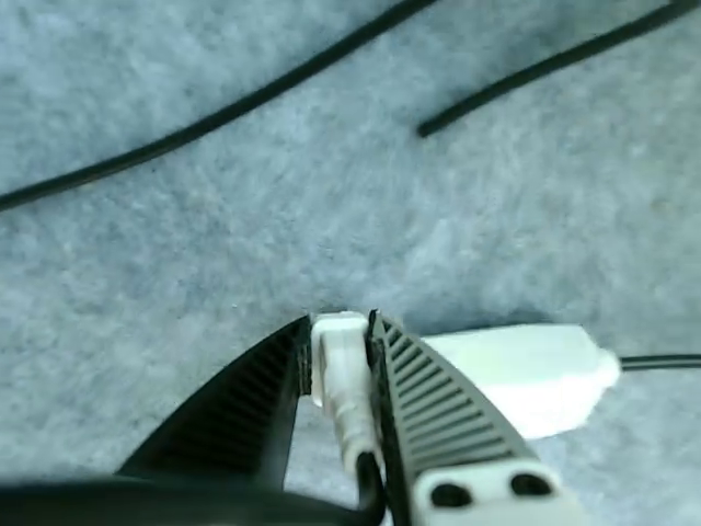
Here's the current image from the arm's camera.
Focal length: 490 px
Who is nearer to the camera, pixel [449, 320] or the small white two-prong plug seen at [337, 367]?
a: pixel [449, 320]
b: the small white two-prong plug seen at [337, 367]
b: the small white two-prong plug seen at [337, 367]
which is deeper pixel [370, 151] or pixel [58, 373]
a: pixel [370, 151]
b: pixel [58, 373]
b: pixel [58, 373]
How much is the distance from the small white two-prong plug seen at [337, 367] to pixel [370, 151]?
a: 1 cm
b: 11 cm
c: 5 cm
d: 3 cm
c: 5 cm
What depth would a depth sensor at the camera report for pixel [93, 101]?
a: 7 cm
b: 11 cm
b: 11 cm
What's the as-the-crow-flies distance from pixel [449, 320] to pixel [308, 246]?
a: 2 cm
b: 5 cm
c: 1 cm
b: 5 cm
Checking: how far is pixel [58, 373] from pixel [93, 101]?
a: 24 cm
b: 8 cm
c: 5 cm
d: 14 cm
b: 8 cm
What's the camera's distance to pixel [203, 179]?
a: 8 cm
b: 20 cm
c: 12 cm
c: 12 cm
